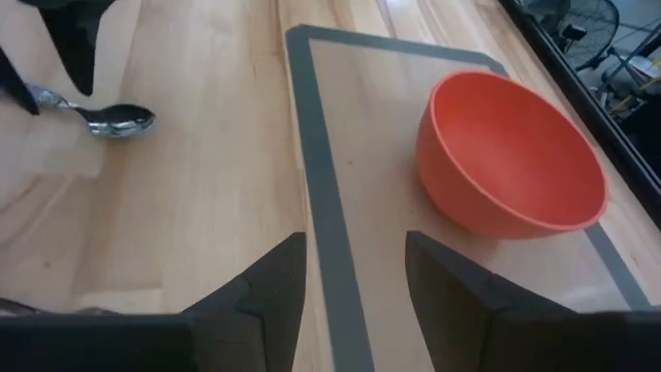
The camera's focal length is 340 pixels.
Q: Is the bowl at (510, 171) less than 0.13 m from where the fingers end?
A: No.
